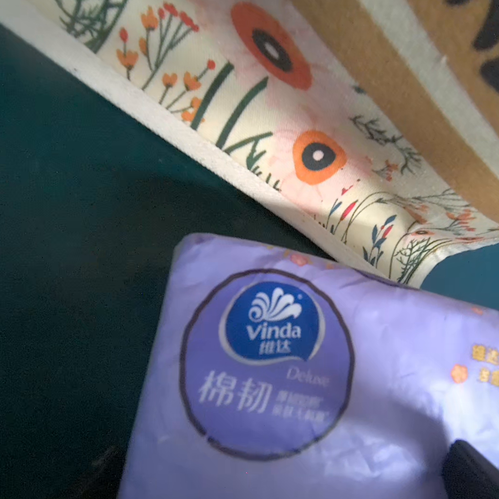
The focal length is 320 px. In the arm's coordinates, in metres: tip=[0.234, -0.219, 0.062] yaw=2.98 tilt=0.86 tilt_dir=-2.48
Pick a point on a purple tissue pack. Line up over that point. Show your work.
Purple tissue pack: pixel (320, 378)
Going straight down, the gripper lands at: (290, 432)
Offset right in the image ≈ -0.004 m
Offset up in the image ≈ 0.019 m
Image right, in the arm's axes = (cos(yaw), sin(yaw)) = (cos(2.98), sin(2.98)) = (-0.987, 0.161)
Image up, in the arm's axes = (-sin(yaw), cos(yaw)) = (-0.161, -0.987)
Move = offset right × image right + offset up × image up = -0.004 × (-0.987, 0.161) + 0.019 × (-0.161, -0.987) = (0.001, -0.019) m
Target = tip + move = (0.234, -0.219) + (0.001, -0.019) = (0.235, -0.238) m
Distance to move = √(0.001² + (-0.019)²) = 0.019 m
Lined up before the move (within 0.02 m)? 0.019 < 0.02, so yes
